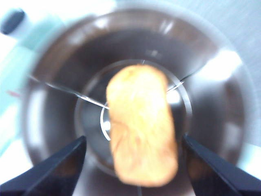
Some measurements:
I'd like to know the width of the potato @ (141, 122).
It's about 1.8 inches across.

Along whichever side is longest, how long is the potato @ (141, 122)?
That's around 3.3 inches.

